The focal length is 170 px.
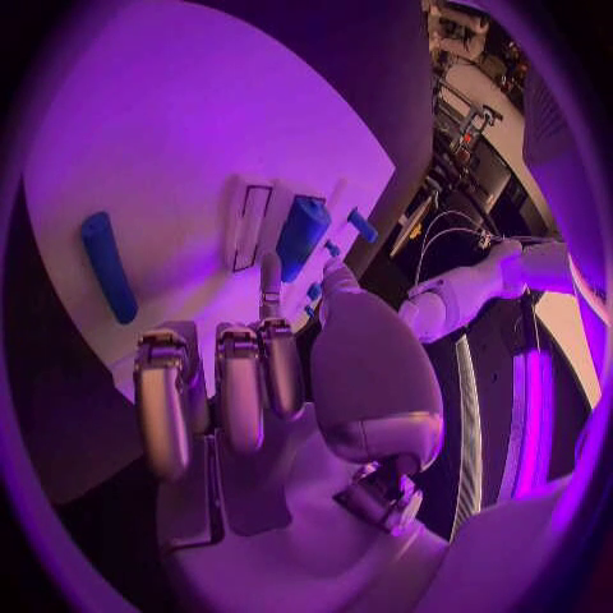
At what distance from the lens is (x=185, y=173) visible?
0.209 ft

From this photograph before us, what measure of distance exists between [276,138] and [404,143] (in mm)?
255

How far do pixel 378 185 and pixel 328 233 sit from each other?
123mm

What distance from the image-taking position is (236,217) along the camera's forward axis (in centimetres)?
9.7

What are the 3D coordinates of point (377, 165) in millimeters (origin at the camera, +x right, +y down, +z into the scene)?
(102, -153, 191)

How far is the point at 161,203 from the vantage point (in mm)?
63

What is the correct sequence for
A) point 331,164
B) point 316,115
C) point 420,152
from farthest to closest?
point 420,152, point 331,164, point 316,115

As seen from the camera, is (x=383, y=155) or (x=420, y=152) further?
(x=420, y=152)

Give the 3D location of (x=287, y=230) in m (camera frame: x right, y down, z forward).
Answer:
(-0.010, -0.044, 0.121)

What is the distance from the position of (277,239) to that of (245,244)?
1.07 inches

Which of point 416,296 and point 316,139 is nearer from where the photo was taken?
point 316,139

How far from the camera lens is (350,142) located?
13.0 cm

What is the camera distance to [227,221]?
103mm

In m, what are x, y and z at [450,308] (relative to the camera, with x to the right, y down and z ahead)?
(0.337, 0.005, 0.304)

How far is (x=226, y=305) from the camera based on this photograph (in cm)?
16.0

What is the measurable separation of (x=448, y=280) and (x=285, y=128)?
0.426m

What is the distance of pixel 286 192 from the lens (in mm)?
103

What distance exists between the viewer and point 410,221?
1.391 metres

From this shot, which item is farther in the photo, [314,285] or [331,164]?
[314,285]

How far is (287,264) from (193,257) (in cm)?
7.2

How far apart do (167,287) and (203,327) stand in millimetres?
62

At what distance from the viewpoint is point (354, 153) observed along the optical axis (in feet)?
0.474

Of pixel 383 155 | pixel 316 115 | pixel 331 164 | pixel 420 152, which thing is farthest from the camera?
pixel 420 152
